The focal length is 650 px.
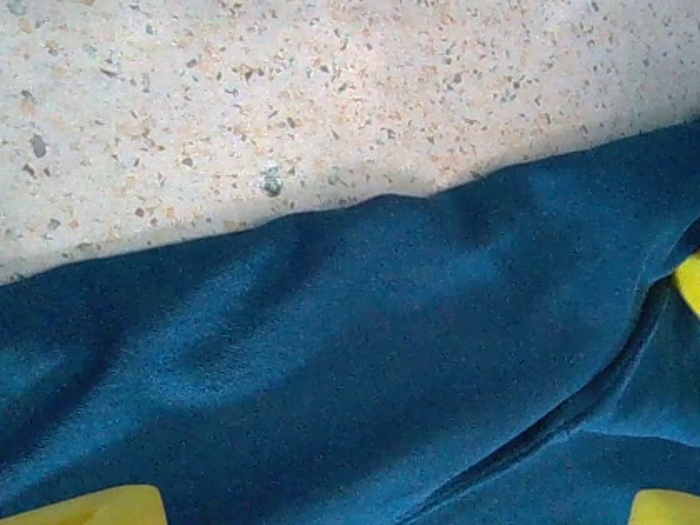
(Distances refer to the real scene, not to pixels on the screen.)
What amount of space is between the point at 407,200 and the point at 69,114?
0.342 ft

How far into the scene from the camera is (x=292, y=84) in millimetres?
203

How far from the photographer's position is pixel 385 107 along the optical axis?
0.22 m

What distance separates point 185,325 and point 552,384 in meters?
0.14

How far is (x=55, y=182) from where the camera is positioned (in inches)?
6.76

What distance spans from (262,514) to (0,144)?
0.403 ft

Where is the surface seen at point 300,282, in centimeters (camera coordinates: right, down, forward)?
(-1.5, 0.6, 19.8)

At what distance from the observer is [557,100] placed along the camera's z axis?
261mm

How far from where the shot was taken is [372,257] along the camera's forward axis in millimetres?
211

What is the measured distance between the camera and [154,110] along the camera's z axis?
0.601 feet

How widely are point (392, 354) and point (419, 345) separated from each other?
0.035 ft

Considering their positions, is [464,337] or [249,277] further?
[464,337]

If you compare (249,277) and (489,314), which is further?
(489,314)

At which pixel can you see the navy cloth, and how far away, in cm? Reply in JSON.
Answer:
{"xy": [355, 367], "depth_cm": 21.1}

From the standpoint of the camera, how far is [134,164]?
0.18m

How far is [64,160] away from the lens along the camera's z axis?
17.3cm

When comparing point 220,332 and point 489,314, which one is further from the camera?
point 489,314

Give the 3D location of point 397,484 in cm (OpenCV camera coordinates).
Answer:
(1.6, 7.3, 21.0)
